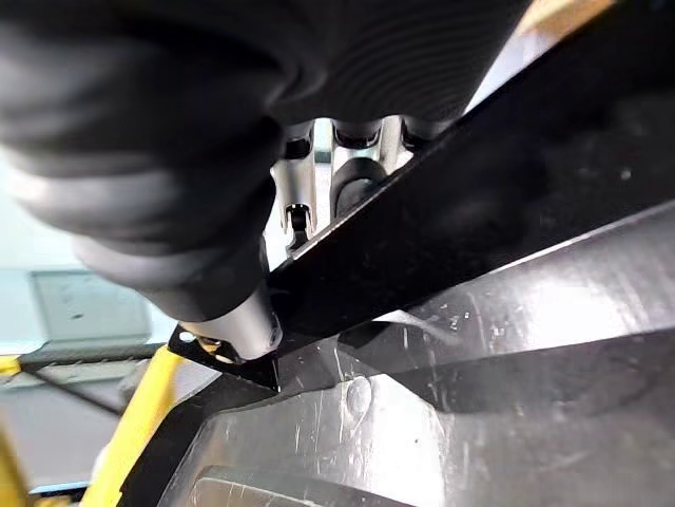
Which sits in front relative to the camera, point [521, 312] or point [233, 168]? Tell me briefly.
Closer: point [233, 168]
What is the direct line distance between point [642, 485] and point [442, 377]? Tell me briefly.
approx 6.1 centimeters
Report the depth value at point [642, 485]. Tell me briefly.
6.1 centimeters, roughly.
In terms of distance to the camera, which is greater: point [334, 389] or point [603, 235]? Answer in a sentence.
I think point [334, 389].
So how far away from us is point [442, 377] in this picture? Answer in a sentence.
It's about 11.9 centimeters away.
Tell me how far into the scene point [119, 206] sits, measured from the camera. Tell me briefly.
About 6.2 centimeters from the camera.
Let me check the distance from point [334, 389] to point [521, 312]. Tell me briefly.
Around 9.1 centimeters, point to point.
